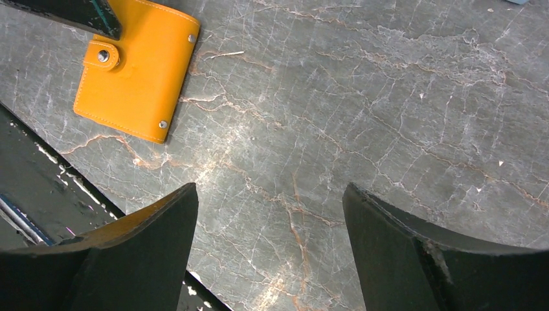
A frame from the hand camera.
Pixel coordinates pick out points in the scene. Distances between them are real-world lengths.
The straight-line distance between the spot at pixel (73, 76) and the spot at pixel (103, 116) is 6.4 cm.
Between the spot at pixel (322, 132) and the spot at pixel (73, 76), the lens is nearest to the spot at pixel (322, 132).
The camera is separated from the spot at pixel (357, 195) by 12.4 cm.
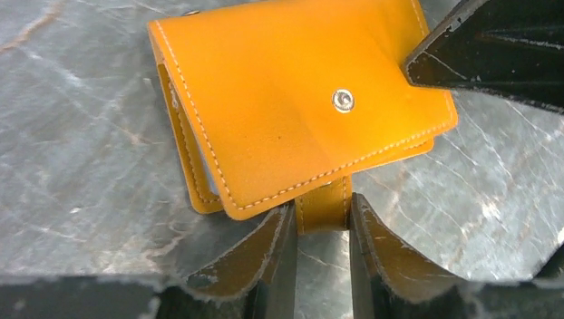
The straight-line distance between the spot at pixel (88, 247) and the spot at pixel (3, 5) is 9.0 cm.
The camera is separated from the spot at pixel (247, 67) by 13.3 cm.
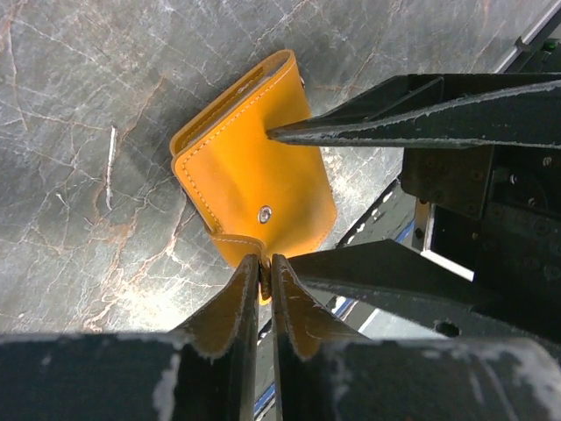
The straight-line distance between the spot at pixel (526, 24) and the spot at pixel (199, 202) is 34.1 cm.
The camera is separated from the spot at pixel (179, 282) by 19.5 cm.
